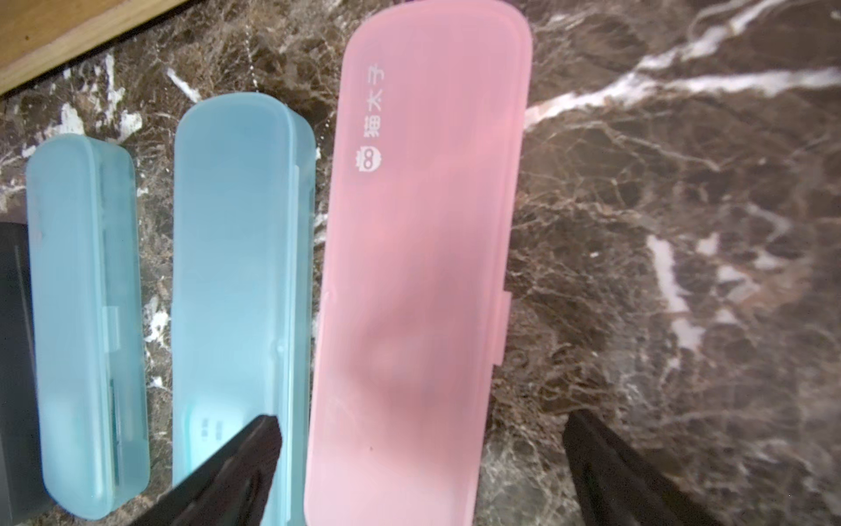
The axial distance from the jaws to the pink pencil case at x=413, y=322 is 1.2 inches.
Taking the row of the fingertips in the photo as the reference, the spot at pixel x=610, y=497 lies below it.
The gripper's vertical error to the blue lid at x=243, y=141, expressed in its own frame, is 2.9 inches up.
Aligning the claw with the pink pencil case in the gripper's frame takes 0.1 inches to the left and 0.7 inches up.
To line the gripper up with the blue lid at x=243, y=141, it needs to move 3.2 inches to the left.
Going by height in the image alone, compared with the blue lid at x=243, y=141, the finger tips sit lower.
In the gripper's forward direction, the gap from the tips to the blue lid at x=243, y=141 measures 3.3 inches.
